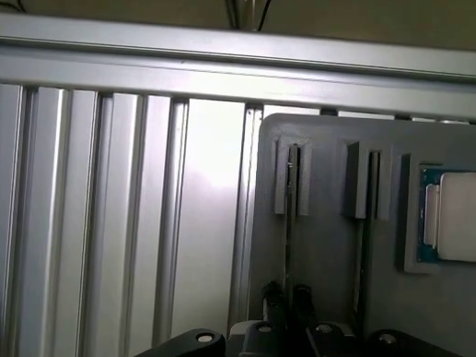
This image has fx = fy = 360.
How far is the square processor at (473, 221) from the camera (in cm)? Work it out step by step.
Real size: about 4.2 cm
Edge pixels: (472, 262), (475, 172)
Size in pixels = sqrt((475 - 472)^2 + (262 - 172)^2) = 90 px
Depth = focal length * real size / size in pixels = 360 * 4.2 / 90 = 16.8 cm
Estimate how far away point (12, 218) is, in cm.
18.9
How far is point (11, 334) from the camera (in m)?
0.190
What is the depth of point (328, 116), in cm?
18.5
